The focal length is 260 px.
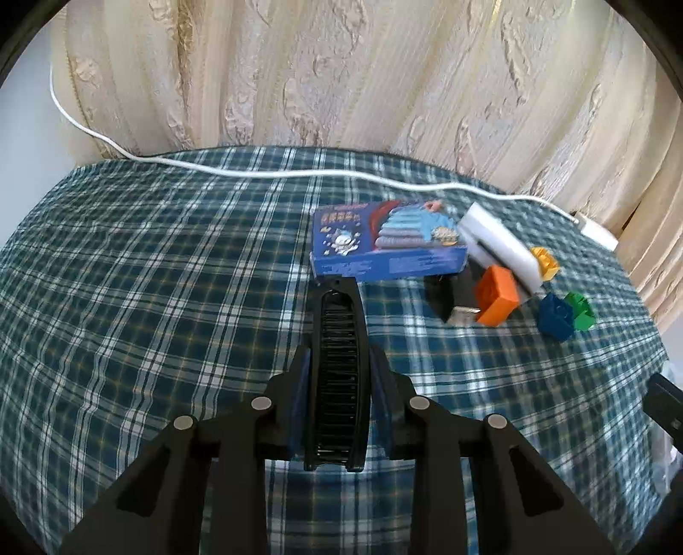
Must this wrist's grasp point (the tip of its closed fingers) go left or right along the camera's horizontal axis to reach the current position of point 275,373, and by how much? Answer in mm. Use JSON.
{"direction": "left", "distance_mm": 32}

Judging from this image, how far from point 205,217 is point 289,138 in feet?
0.615

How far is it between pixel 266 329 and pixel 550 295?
0.732ft

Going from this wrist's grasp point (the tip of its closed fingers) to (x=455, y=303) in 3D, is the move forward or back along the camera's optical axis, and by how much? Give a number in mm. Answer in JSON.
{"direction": "forward", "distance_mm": 21}

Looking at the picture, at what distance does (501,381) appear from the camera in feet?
0.448

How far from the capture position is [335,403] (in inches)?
4.00

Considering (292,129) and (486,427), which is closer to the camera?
(486,427)

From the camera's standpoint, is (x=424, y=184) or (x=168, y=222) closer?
(x=168, y=222)

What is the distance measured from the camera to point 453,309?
0.152 m

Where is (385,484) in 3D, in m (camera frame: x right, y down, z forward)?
(0.022, 0.093, 0.094)

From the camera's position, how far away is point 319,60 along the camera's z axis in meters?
0.226

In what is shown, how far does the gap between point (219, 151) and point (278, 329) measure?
0.888 feet

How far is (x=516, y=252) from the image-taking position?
175 millimetres

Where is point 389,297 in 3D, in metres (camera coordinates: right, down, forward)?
(0.035, 0.009, 0.171)

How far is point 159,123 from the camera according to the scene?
0.252 meters

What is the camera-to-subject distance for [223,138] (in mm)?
294

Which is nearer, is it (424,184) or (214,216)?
(214,216)

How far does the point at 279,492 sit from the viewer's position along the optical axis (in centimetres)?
8.7

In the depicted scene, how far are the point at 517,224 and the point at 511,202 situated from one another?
0.074 meters

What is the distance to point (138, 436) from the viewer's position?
0.284 feet

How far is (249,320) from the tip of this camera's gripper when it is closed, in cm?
5.5

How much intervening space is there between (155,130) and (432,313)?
415 mm

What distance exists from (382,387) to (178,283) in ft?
0.481

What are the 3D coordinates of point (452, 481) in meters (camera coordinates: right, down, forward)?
(0.027, 0.046, 0.044)

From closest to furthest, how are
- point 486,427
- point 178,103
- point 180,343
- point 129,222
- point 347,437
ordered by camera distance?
point 486,427, point 347,437, point 180,343, point 129,222, point 178,103

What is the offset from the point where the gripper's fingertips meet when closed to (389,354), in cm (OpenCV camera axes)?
(3.0, 0.5, 1.3)

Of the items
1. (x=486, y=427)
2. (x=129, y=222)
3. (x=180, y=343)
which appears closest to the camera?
(x=486, y=427)
